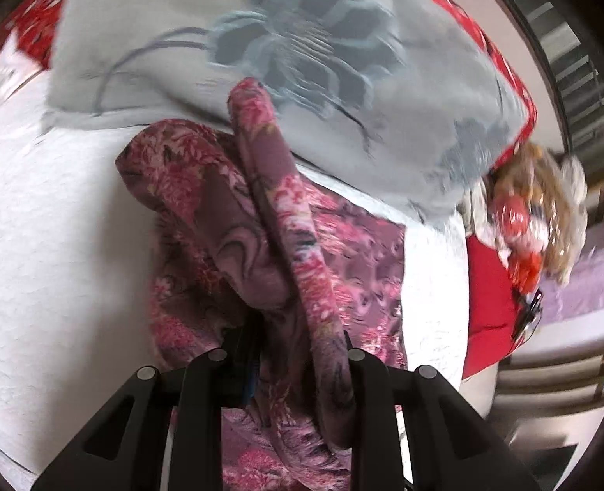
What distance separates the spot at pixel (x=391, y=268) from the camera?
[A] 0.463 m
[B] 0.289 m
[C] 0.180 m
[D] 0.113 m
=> B
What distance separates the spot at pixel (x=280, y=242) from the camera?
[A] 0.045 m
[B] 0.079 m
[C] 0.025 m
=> B
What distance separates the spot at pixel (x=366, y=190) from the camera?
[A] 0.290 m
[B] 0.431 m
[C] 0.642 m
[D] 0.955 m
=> A
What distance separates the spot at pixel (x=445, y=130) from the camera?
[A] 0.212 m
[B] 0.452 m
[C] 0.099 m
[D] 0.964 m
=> A
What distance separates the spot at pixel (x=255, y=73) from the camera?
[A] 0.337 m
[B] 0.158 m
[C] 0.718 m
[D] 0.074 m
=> B
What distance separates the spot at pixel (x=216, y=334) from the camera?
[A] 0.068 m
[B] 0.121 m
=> B
